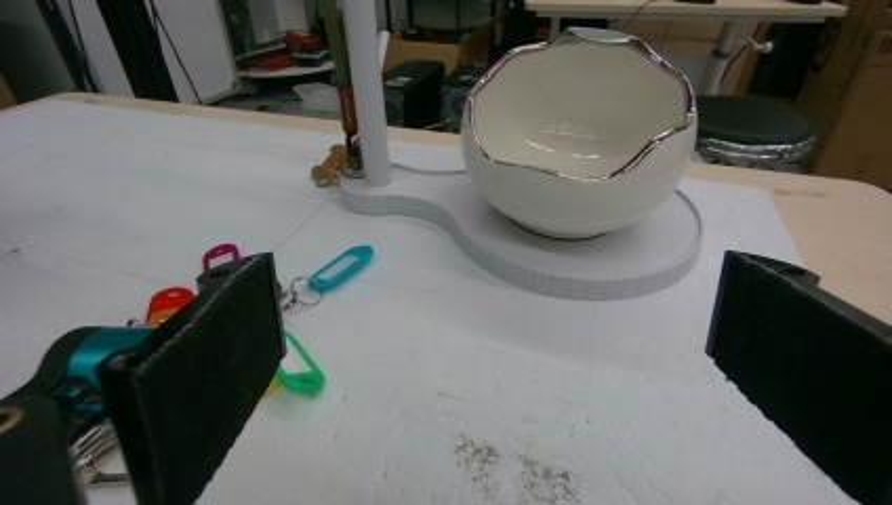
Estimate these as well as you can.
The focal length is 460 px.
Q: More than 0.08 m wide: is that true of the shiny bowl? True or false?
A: true
